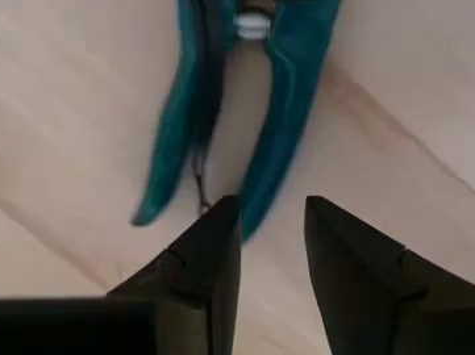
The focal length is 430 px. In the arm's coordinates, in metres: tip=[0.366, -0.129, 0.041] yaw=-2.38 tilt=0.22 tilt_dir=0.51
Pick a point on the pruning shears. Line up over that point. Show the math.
Pruning shears: at (294, 79)
Spot straight below the gripper: (291, 166)
Error right in the picture: about 0.001 m
Error up in the picture: about 0.031 m
Picture right, in the arm's axes = (cos(yaw), sin(yaw)) = (cos(-2.38), sin(-2.38)) = (-0.724, -0.690)
Picture up, in the arm's axes = (-sin(yaw), cos(yaw)) = (0.690, -0.724)
Move = error right * picture right + error up * picture up = 0.001 * (-0.724, -0.690) + 0.031 * (0.690, -0.724) = (0.021, -0.023) m
New position = tip + move = (0.366, -0.129) + (0.021, -0.023) = (0.387, -0.152) m
Distance to move = sqrt(0.021^2 + (-0.023)^2) = 0.031 m
Already lined up (within 0.02 m)? 0.031 >= 0.02, so no
